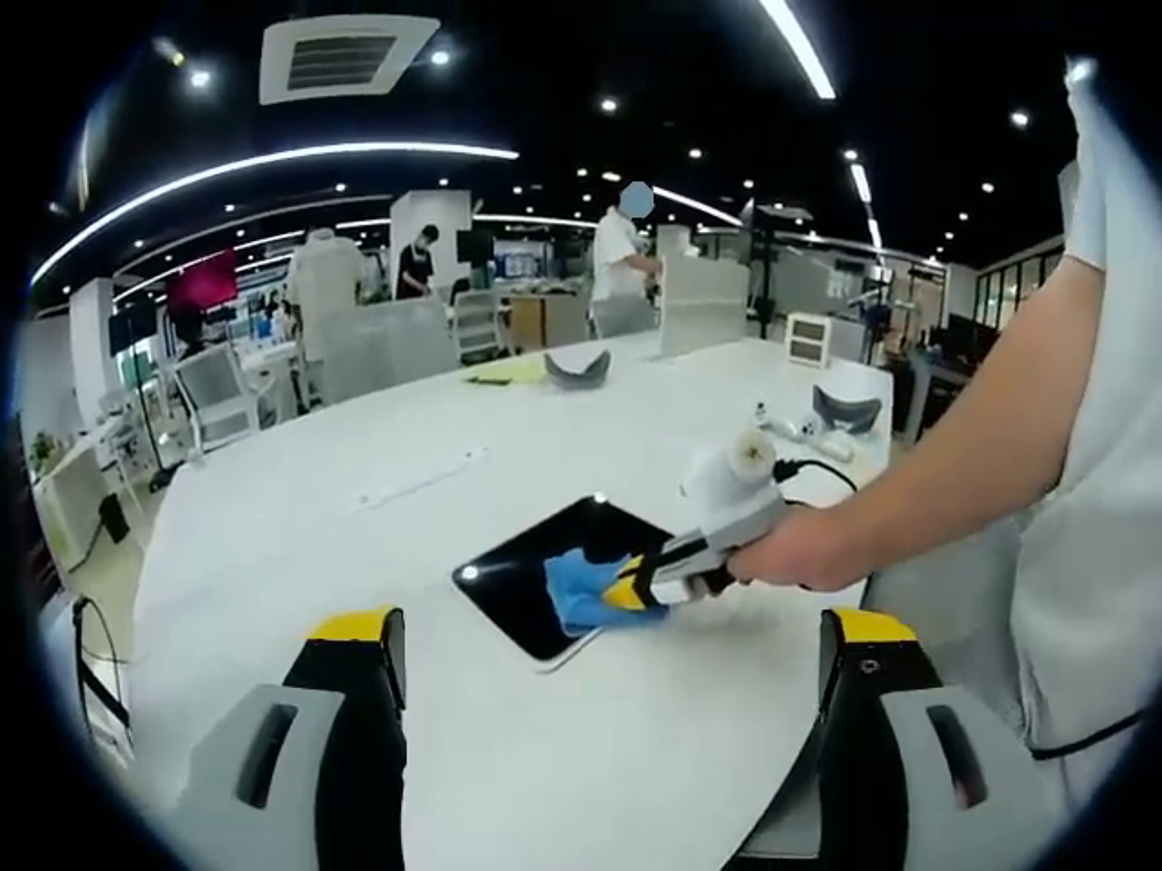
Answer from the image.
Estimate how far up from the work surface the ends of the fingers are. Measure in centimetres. 20.3
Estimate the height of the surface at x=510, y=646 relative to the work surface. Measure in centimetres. 0.0
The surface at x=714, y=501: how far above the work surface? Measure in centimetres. 15.1
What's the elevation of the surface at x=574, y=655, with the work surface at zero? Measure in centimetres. 0.0
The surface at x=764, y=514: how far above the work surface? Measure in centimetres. 14.7
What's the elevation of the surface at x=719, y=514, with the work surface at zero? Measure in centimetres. 14.2
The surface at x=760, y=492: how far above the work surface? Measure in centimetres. 16.1
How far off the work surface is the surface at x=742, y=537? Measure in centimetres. 12.9
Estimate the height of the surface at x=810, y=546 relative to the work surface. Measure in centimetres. 13.8
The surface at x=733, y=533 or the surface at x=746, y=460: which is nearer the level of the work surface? surface at x=733, y=533
